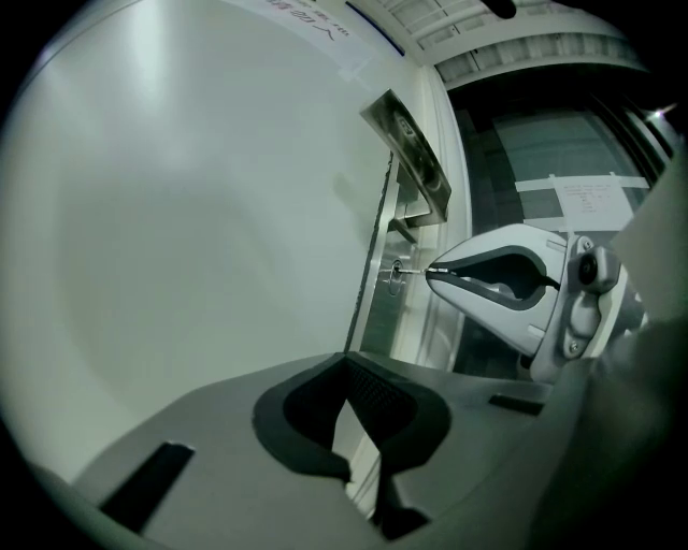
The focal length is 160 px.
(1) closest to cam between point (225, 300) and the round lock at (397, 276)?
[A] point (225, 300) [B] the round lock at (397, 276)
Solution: A
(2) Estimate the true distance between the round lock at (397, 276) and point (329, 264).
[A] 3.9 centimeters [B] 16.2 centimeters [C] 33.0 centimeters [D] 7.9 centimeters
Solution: D
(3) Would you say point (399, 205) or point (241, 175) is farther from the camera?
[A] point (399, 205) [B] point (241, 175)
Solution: A
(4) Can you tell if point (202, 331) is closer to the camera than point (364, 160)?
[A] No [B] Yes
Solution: B
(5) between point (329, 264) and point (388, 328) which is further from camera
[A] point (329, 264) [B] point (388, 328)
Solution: B
